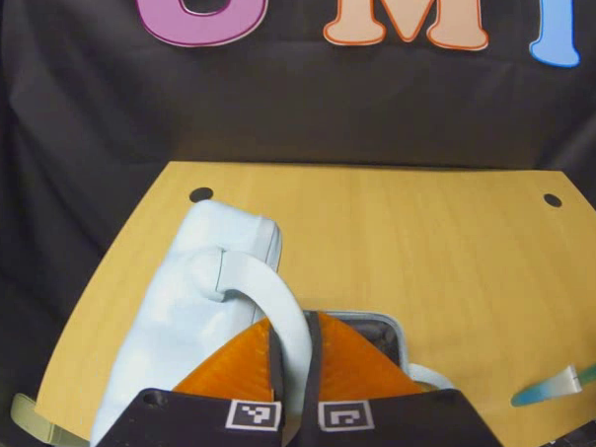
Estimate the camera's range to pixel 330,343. 11.6 centimeters
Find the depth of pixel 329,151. 69.0 centimeters
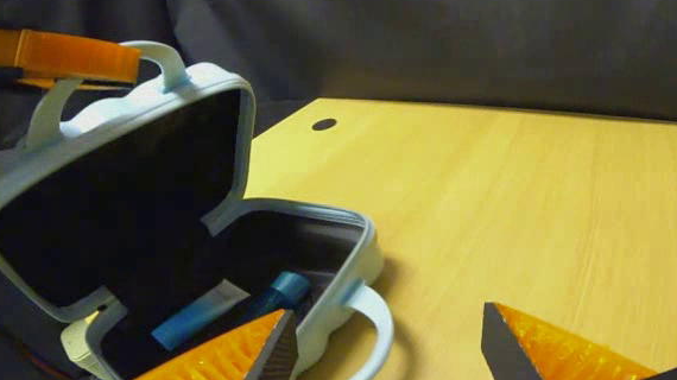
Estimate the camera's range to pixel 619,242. 35.5 centimeters
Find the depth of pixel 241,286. 46.6 centimeters
